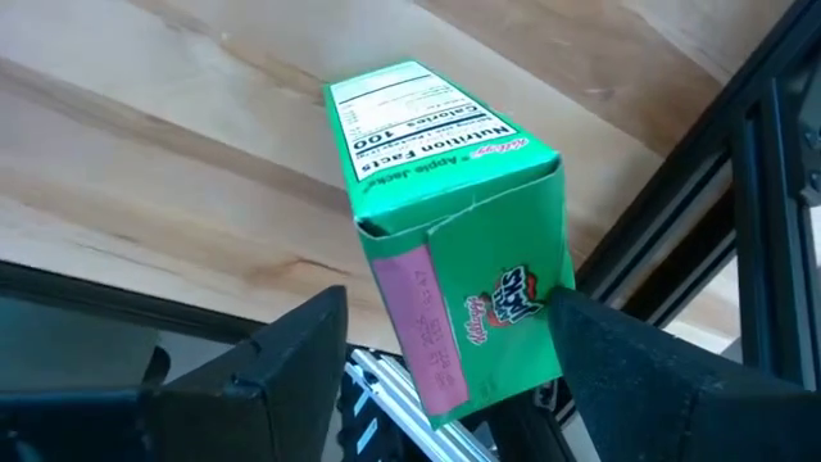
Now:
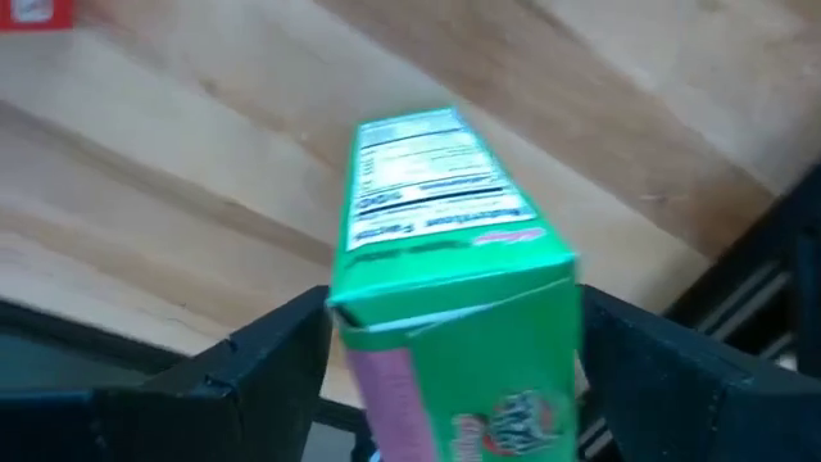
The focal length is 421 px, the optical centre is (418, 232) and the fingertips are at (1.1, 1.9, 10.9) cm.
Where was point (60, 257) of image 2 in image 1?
out of view
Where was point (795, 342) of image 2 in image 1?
[735, 241]
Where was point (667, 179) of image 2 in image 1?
[612, 69]
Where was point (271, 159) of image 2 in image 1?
[192, 66]
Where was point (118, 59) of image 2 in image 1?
out of view
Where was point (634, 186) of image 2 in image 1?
[578, 79]
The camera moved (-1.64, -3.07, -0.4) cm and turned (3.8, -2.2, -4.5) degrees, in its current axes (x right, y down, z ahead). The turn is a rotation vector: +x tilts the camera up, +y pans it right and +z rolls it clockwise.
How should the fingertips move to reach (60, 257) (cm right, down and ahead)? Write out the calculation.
Match in image 1: out of view, so can't triangulate
Estimated depth ≈ 18.6 cm
Right of the camera ≈ -16.1 cm
Down from the camera ≈ 1.1 cm
Offset = (right, down, depth) − fingertips = (-16.1, 1.1, 18.6) − (1.1, 1.9, 10.9) = (-17.2, -0.8, 7.7) cm
Between the fingers? no
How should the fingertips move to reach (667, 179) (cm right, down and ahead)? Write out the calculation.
Match in image 1: (612, 69)
Lens distortion: small
Without the rotation = (612, 69) rotated by (-3.8, 2.2, 4.5) degrees = (639, 114)
Parallax in y = 114 − 179 = -65 px
Pixels from centre = 114 − 232 = -118 px
Depth = (focal length × move down − pixels from centre × move ahead) / parallax = (421 × (-3.07) − (-118) × (-0.4)) / (-65) = (-1292.47 − 47.2) / (-65) = -1339.67 / (-65) = 20.6 cm
Right of the camera = (x − centre x) × depth / focal length = (667 − 418) × 20.6 / 421 = 12.2 cm
Down from the camera = (y − centre y) × depth / focal length = (179 − 232) × 20.6 / 421 = -2.6 cm
Offset = (right, down, depth) − fingertips = (12.2, -2.6, 20.6) − (1.1, 1.9, 10.9) = (11.1, -4.5, 9.7) cm
Between the fingers? no
